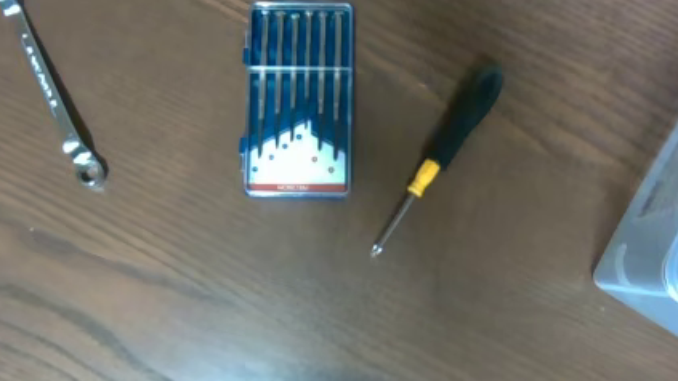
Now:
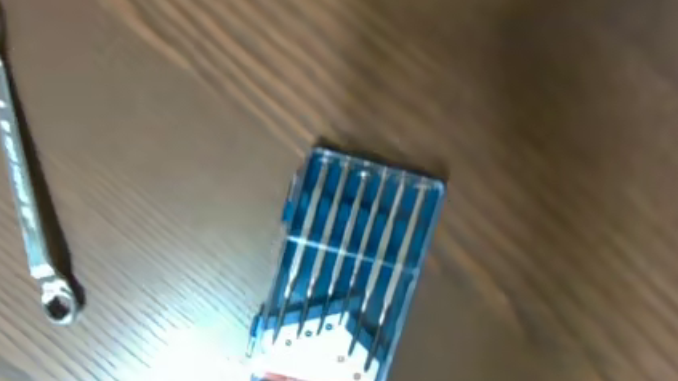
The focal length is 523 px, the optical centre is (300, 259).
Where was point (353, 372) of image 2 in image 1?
[327, 167]
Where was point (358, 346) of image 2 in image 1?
[324, 144]
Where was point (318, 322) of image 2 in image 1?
[289, 133]
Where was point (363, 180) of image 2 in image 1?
[295, 20]
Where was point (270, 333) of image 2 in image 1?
[255, 151]
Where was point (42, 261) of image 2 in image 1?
[70, 137]
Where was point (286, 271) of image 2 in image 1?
[255, 98]
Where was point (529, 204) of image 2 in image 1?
[419, 14]
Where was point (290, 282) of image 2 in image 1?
[261, 106]
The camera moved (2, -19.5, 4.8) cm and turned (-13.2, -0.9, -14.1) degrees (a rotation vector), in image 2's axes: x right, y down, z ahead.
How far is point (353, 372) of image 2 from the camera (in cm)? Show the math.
In image 1: (327, 167)
Lens distortion: small
Corrected for the turn = (327, 167) rotated by (13.2, 0.9, 14.1) degrees = (376, 48)
Parallax in y = 48 - 372 = -324 px
Pixels from centre = 48 - 259 = -211 px
Depth = (focal length × move down - pixels from centre × move ahead) / parallax = (523 × (-19.5) - (-211) × 4.8) / (-324) = (-10198.5 - (-1012.8)) / (-324) = -9185.7 / (-324) = 28.4 cm
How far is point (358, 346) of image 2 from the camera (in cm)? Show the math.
In image 1: (324, 144)
Lens distortion: small
Corrected for the turn = (324, 144) rotated by (13.2, 0.9, 14.1) degrees = (380, 21)
Parallax in y = 21 - 346 = -325 px
Pixels from centre = 21 - 259 = -238 px
Depth = (focal length × move down - pixels from centre × move ahead) / parallax = (523 × (-19.5) - (-238) × 4.8) / (-325) = (-10198.5 - (-1142.4)) / (-325) = -9056.1 / (-325) = 27.9 cm
